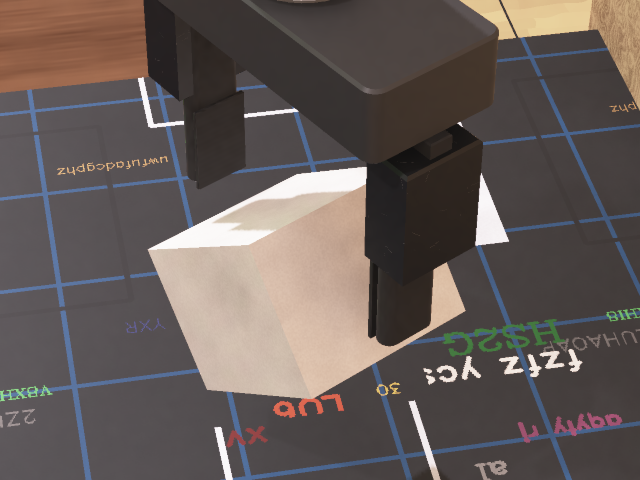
### Quick one: depth of the block near (283, 289)? (in inches) Round it.
26

### Which is at a greater distance from the camera, pixel (614, 318) or pixel (371, 100)?
pixel (614, 318)

### Is pixel (142, 26) or is pixel (172, 291) the farther one from the camera?
pixel (142, 26)

